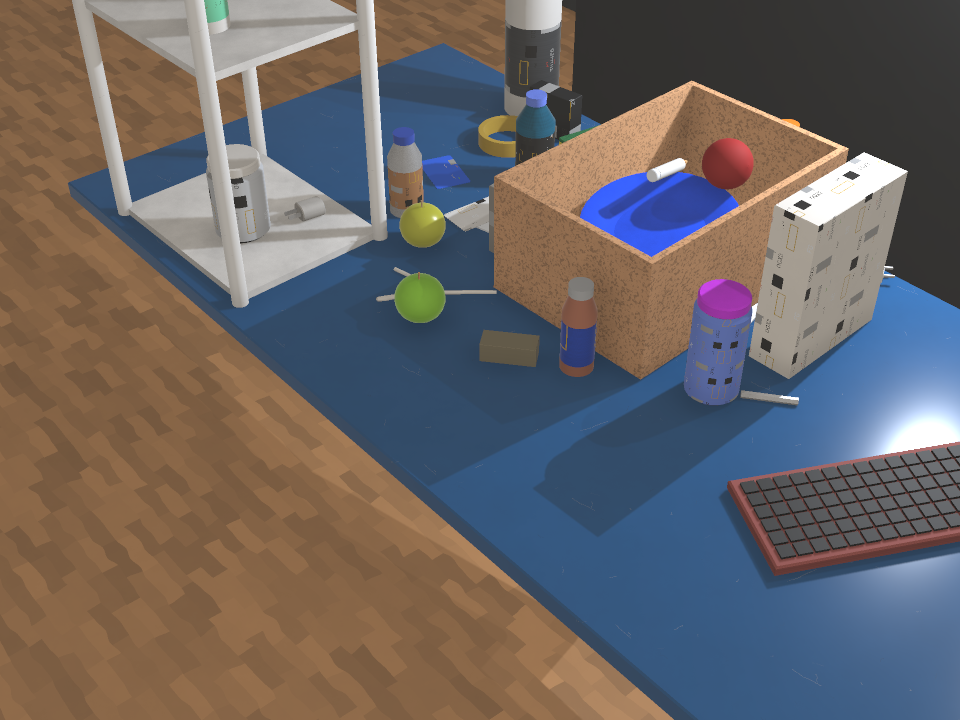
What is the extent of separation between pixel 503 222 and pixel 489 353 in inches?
6.83

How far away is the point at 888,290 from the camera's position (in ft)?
5.452

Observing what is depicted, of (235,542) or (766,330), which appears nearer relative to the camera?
(766,330)

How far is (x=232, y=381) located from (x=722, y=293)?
63.38 inches

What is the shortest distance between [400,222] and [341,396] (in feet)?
1.080

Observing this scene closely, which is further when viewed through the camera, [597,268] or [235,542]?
[235,542]

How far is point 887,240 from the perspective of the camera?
5.010 ft

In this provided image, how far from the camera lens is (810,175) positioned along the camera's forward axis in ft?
5.155

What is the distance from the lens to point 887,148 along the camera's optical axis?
2.031 metres

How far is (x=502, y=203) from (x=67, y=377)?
157.5 cm

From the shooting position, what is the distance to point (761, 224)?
1.543m

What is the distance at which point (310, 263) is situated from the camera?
5.571ft

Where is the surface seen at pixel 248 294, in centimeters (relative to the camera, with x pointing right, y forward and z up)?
(-30.4, 164.8, 8.6)

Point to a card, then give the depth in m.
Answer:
[444,172], 1.899 m

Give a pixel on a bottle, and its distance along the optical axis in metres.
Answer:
(534,127), 1.801 metres

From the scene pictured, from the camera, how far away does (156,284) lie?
307.9cm

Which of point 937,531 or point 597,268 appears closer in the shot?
point 937,531

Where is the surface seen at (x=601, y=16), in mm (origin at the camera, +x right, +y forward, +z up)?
(234, 2410, 660)

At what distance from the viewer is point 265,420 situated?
269.0cm
